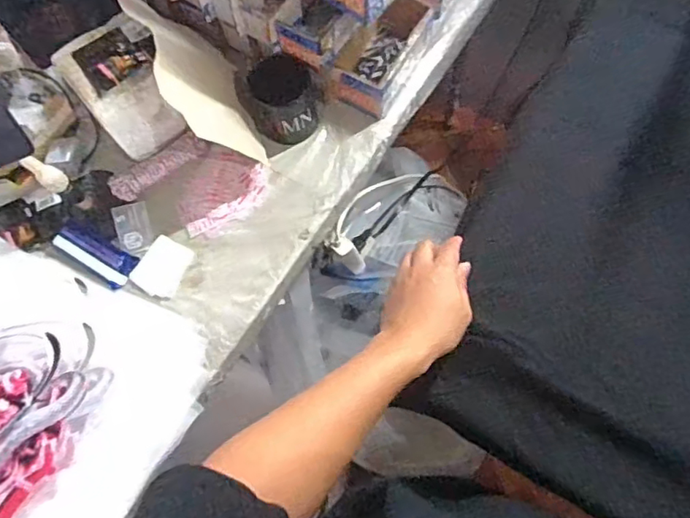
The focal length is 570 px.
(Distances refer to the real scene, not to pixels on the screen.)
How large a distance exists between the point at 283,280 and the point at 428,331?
0.293 m

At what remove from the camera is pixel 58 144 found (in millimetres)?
836

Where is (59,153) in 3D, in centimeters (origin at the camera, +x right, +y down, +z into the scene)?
(-39.6, -15.0, 81.5)

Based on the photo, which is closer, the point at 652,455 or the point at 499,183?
the point at 652,455

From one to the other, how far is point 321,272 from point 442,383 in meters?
0.431

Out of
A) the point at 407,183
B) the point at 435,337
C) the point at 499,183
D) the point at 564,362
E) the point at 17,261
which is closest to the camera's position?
the point at 435,337

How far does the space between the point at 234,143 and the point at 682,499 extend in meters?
0.626

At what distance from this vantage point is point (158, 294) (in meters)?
0.775

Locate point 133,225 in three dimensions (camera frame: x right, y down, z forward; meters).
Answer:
(-0.290, -0.049, 0.806)

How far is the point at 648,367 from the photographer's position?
1.900 feet

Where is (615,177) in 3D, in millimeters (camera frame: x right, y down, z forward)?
(334, -101, 673)

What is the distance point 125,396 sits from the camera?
73.6cm

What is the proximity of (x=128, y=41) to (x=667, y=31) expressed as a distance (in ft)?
2.303

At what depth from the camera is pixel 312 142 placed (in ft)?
2.729

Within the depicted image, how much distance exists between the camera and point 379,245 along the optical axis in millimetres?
964

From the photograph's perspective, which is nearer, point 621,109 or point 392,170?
point 621,109

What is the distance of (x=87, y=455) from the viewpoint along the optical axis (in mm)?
718

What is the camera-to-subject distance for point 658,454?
548 mm

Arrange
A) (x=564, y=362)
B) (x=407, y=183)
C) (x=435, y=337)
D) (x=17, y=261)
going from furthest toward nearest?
(x=407, y=183) > (x=17, y=261) > (x=564, y=362) > (x=435, y=337)

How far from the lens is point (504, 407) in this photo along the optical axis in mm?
570

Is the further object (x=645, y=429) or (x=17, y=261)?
(x=17, y=261)

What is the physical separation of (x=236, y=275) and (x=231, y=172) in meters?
0.152
